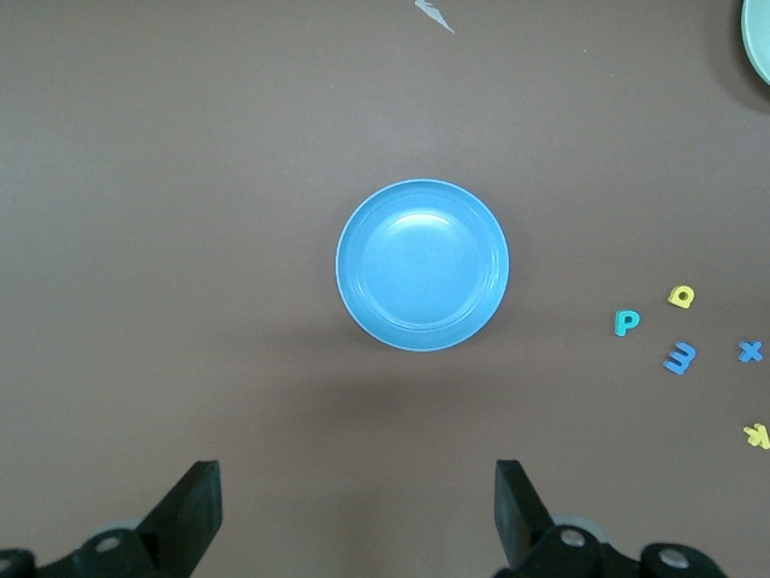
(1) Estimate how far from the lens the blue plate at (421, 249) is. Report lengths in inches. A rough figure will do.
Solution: The camera is 22 in from the blue plate at (421, 249).
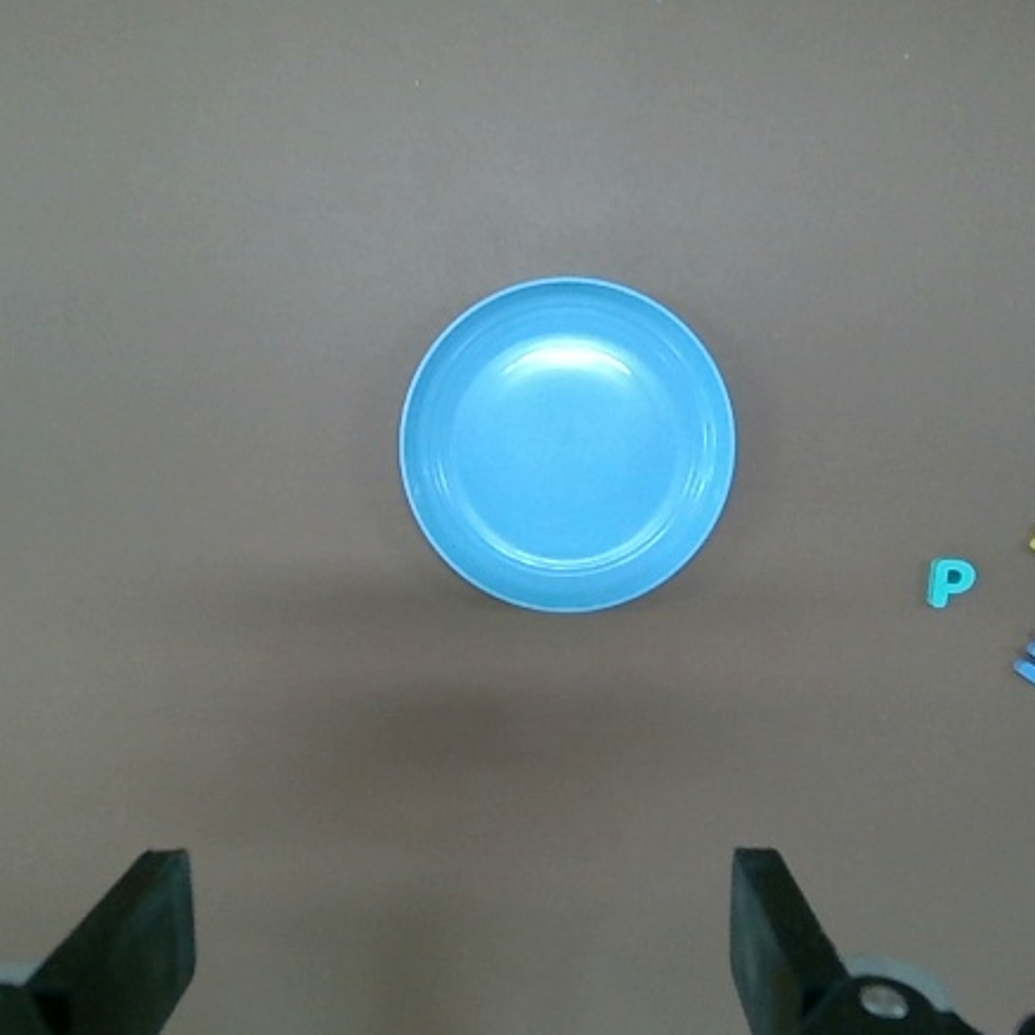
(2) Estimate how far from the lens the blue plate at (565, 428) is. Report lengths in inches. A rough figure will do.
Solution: The camera is 22 in from the blue plate at (565, 428).
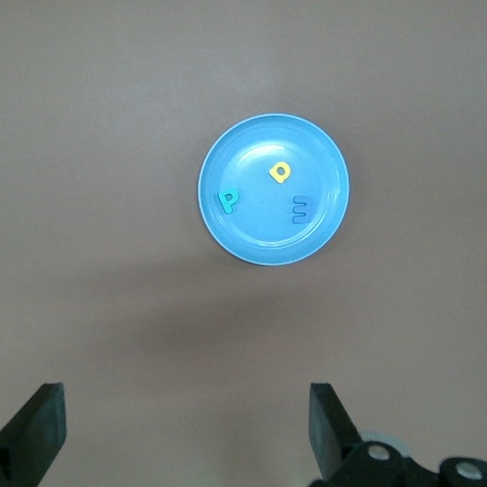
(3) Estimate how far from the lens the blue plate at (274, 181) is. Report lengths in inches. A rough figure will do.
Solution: The camera is 22 in from the blue plate at (274, 181).
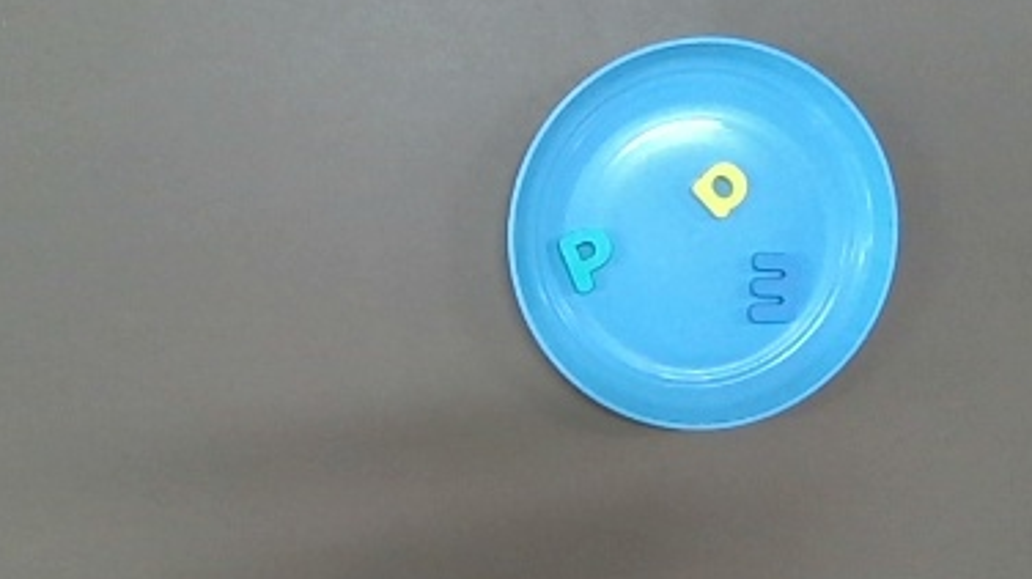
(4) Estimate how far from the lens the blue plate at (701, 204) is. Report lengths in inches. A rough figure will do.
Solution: The camera is 22 in from the blue plate at (701, 204).
